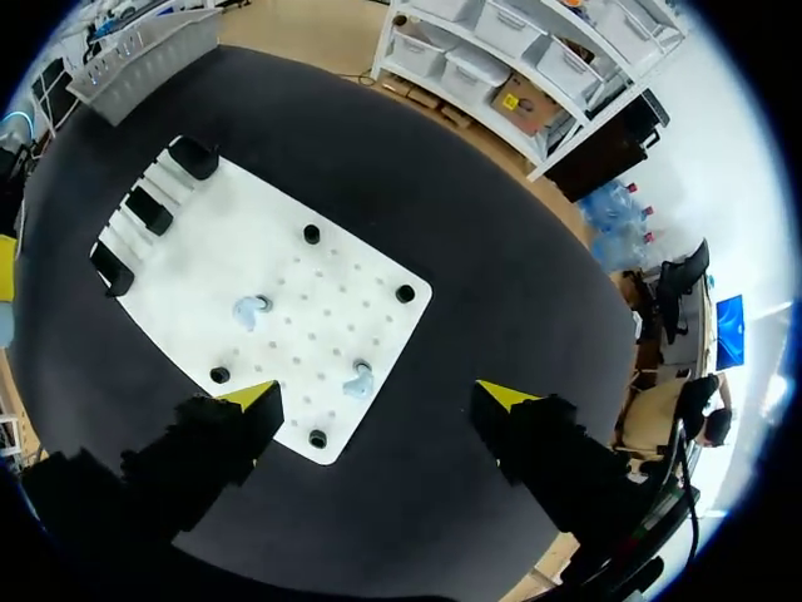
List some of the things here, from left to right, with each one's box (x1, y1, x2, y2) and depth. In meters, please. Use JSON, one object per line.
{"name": "white perforated board", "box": [99, 150, 432, 464], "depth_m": 0.170}
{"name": "black plastic block", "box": [168, 137, 219, 181], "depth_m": 0.150}
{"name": "light blue plastic part", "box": [233, 296, 272, 332], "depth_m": 0.139}
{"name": "light blue plastic part", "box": [343, 361, 375, 400], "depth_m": 0.144}
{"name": "white storage shelf", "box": [381, 58, 546, 164], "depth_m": 1.205}
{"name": "brown cardboard box", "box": [492, 73, 563, 135], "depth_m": 1.036}

